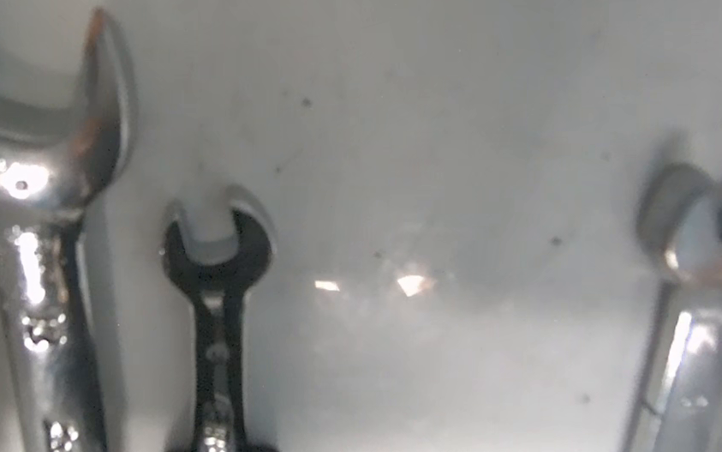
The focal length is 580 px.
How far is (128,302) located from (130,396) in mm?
17

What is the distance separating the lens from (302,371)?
9.0 cm

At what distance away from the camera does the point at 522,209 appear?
0.08m

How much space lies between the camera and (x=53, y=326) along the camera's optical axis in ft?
0.24

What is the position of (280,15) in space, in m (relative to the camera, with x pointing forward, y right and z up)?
(0.062, -0.009, 0.022)

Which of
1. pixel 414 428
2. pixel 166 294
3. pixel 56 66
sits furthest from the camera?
pixel 414 428

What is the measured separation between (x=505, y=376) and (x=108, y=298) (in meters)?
0.06

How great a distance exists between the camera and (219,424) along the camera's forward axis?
0.09 metres

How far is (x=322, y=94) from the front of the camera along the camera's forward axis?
0.224 ft

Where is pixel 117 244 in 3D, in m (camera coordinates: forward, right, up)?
(0.074, -0.033, -0.003)

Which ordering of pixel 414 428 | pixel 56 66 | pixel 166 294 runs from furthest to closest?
pixel 414 428
pixel 166 294
pixel 56 66

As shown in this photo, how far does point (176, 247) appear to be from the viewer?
74mm

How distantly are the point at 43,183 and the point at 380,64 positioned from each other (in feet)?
0.14

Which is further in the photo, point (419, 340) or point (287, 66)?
point (419, 340)

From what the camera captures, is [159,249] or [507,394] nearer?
[159,249]

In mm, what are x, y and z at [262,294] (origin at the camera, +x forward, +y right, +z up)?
(82, -14, -9)

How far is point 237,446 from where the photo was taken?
0.09 m

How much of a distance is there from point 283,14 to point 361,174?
0.02 meters

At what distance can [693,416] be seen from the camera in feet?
0.35

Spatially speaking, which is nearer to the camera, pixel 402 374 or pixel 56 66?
pixel 56 66

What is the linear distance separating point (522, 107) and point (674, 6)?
0.73 inches

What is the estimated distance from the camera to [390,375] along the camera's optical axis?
3.69 inches

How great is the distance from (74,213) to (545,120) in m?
0.06
